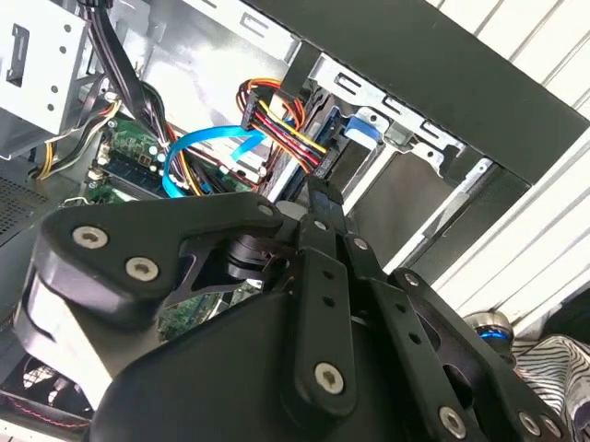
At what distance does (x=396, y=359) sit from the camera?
0.256 feet

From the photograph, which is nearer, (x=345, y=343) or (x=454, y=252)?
(x=345, y=343)

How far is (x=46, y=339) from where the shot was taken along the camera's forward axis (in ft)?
0.23

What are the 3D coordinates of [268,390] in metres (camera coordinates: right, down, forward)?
(-0.004, 0.030, 0.064)

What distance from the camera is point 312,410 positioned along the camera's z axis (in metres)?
0.06

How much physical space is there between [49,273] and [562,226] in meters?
0.46

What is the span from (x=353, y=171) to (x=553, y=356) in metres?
0.76

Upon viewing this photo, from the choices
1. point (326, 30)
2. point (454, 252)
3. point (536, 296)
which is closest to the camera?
point (326, 30)

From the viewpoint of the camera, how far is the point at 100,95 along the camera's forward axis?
0.955 feet

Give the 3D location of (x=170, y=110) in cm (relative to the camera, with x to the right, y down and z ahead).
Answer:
(-11.6, -10.2, 34.4)

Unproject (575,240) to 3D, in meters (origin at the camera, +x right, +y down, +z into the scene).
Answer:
(0.307, 0.023, 0.393)

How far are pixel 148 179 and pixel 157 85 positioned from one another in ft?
0.28

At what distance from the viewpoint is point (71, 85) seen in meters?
0.18

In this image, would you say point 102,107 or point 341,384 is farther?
point 102,107

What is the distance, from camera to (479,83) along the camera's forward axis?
15.5 centimetres

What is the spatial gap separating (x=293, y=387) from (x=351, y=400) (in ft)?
0.03

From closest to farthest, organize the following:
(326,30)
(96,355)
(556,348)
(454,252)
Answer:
(96,355) → (326,30) → (454,252) → (556,348)

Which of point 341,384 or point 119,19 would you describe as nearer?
point 341,384

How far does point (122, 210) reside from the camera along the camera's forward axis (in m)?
0.08

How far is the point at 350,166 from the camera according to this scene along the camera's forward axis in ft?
0.65

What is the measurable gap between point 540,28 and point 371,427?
361 mm

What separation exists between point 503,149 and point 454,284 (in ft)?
0.99

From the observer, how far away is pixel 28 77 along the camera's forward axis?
0.569ft
